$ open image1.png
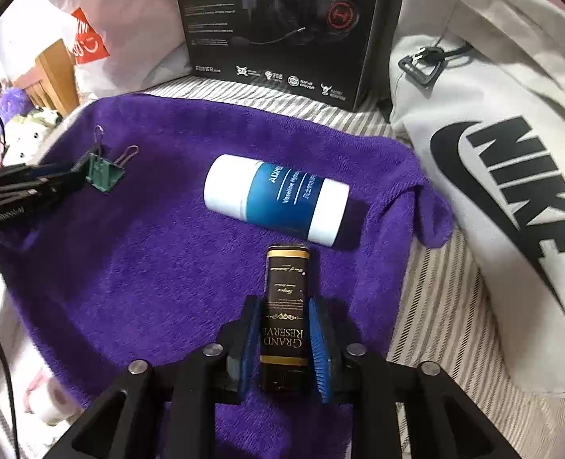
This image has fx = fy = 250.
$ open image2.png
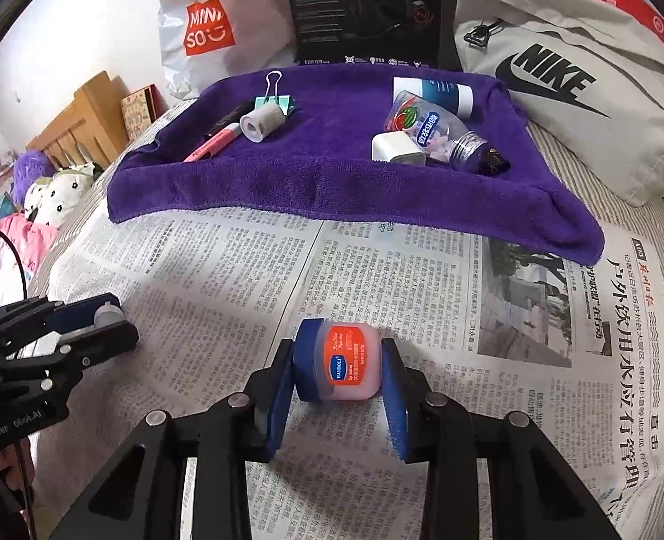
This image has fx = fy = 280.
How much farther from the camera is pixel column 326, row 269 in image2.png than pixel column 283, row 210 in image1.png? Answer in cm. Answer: 3.1 centimetres
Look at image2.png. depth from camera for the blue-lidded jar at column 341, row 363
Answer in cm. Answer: 10.5 centimetres
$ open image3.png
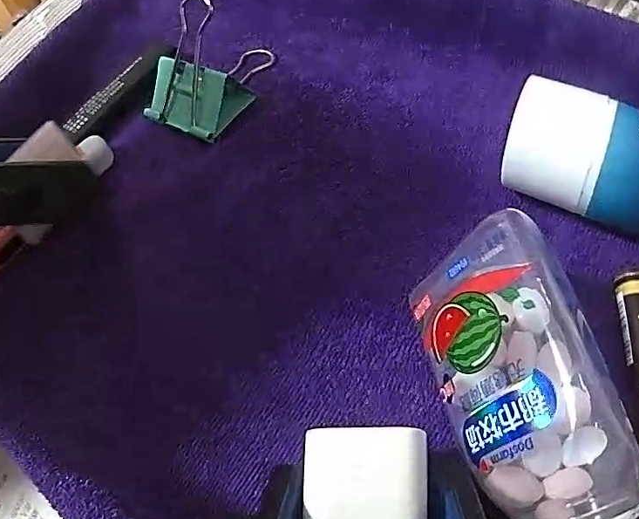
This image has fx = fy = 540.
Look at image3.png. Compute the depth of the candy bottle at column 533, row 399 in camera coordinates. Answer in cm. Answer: 9.3 centimetres
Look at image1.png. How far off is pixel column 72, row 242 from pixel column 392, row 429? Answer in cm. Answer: 22.9 centimetres
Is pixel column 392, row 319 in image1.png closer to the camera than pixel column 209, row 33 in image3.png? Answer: Yes
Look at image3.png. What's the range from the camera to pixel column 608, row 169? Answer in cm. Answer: 12.4 centimetres
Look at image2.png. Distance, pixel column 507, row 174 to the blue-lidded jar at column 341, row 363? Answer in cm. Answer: 17.9 centimetres
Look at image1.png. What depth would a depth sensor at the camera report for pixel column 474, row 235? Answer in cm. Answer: 12.6 centimetres
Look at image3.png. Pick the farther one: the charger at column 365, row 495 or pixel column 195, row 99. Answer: Pixel column 195, row 99
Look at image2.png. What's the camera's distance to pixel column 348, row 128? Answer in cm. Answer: 22.4 centimetres
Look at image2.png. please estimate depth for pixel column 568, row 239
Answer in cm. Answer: 12.3 centimetres
